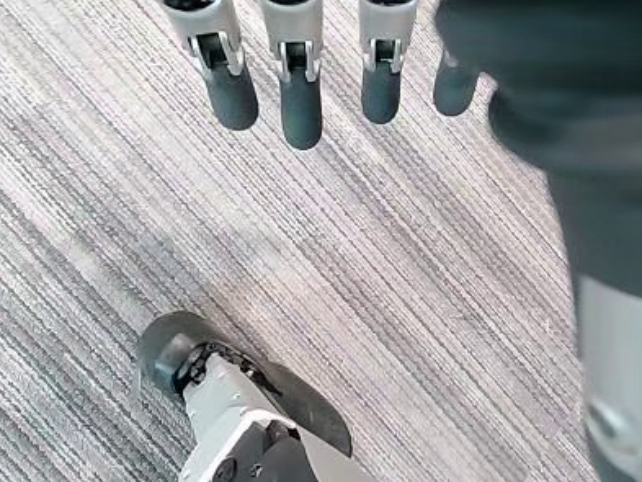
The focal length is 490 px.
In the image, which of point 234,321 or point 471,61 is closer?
point 471,61

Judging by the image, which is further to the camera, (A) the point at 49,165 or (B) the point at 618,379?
(A) the point at 49,165

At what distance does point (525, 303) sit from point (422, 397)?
13.4 cm

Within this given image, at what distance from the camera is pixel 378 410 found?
429 millimetres

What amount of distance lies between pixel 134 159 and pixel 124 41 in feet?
0.337

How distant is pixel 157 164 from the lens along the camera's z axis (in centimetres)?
41.6

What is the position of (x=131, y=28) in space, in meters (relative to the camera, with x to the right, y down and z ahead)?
(-0.163, -0.183, 0.418)

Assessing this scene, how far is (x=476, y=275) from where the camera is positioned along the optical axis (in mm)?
457

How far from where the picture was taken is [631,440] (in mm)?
65

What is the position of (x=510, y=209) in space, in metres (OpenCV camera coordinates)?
(0.186, -0.031, 0.471)

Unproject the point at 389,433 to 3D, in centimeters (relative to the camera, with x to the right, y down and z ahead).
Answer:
(5.9, 16.3, 42.9)

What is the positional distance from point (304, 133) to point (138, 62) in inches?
12.43

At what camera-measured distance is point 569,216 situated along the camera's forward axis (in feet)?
0.204

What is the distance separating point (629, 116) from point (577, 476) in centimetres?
51.4

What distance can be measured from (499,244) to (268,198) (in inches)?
8.81

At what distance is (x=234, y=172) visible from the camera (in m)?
0.426

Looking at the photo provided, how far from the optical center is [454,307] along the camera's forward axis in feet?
1.478

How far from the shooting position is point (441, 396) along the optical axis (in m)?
0.441

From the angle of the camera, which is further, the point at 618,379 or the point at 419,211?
the point at 419,211

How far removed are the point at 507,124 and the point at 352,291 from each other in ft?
1.239

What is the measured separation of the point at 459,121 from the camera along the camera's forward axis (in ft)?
1.539
